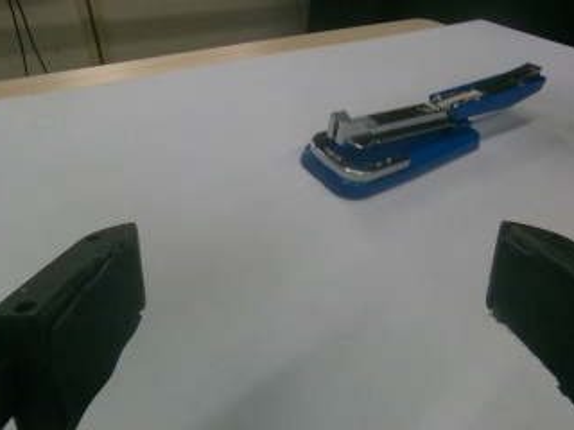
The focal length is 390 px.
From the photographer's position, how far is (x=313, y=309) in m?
0.173

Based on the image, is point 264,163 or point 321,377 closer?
point 321,377

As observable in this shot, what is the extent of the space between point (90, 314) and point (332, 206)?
17.2cm

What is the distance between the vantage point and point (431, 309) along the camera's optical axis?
178mm

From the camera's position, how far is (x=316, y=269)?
190mm

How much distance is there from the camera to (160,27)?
1.375 metres

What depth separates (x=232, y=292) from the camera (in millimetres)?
175

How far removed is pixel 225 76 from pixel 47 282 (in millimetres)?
326

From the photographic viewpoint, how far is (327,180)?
0.238m

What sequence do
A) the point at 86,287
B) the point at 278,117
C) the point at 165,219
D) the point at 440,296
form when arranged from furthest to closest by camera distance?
the point at 278,117 > the point at 165,219 > the point at 440,296 > the point at 86,287

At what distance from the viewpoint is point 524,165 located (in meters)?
0.278

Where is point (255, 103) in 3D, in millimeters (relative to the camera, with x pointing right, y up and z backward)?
(-26, 93, -322)

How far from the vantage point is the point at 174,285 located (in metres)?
0.175

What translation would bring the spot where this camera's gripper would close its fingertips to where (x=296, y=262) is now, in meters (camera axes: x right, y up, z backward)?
(-0.002, -0.017, -0.079)

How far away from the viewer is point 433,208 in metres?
0.234

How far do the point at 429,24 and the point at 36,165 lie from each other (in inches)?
23.72

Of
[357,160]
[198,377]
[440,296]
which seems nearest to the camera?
[198,377]

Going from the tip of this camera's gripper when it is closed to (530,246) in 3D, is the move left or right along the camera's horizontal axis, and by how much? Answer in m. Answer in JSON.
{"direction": "right", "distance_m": 0.043}

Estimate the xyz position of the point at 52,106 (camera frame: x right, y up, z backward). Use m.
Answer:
(-0.181, 0.084, -0.292)

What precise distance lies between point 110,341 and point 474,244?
7.62 inches

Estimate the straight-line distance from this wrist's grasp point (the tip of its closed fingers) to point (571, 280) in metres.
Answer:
0.061

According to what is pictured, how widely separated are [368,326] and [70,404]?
0.128 m

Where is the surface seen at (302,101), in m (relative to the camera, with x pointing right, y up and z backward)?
(0.013, 0.097, -0.330)

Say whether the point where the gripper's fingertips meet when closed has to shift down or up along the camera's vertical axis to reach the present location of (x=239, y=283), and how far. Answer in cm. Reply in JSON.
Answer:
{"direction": "down", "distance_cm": 2.6}

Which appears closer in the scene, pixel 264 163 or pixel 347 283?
pixel 347 283

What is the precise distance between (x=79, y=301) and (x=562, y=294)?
87 millimetres

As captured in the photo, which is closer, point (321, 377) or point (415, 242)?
point (321, 377)
